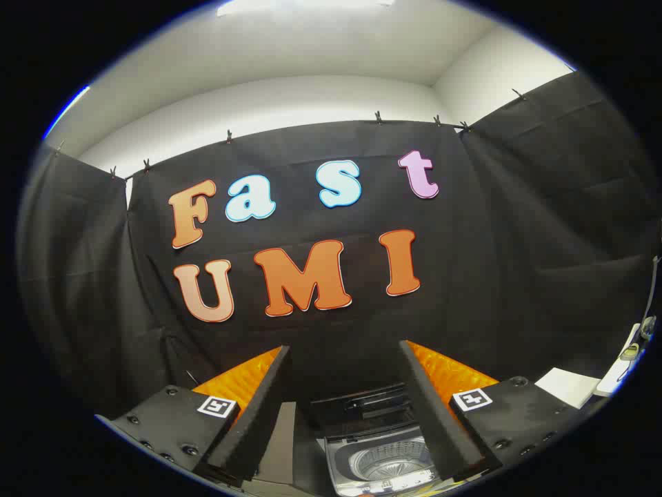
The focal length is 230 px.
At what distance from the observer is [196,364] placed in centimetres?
96.4

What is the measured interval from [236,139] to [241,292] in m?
0.922

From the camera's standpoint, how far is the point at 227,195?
38.77 inches

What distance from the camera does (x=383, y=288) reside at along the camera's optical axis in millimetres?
961

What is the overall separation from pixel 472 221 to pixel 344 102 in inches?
45.41

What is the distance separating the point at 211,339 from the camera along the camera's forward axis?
37.41 inches

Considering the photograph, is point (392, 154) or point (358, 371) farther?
point (392, 154)

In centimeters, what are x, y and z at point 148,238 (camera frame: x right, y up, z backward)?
(-100.8, 7.8, -94.2)

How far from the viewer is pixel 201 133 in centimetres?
110.7

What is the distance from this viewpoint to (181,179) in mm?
988

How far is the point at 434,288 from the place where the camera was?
3.163ft

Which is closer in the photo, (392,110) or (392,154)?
(392,154)

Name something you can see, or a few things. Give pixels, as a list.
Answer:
- open washer (381, 459)

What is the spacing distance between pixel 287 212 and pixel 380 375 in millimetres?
991

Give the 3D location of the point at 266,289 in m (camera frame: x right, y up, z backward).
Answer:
(-0.285, -0.204, -0.949)

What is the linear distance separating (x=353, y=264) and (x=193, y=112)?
1700 mm

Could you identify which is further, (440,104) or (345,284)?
(440,104)

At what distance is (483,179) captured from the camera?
1.038 metres
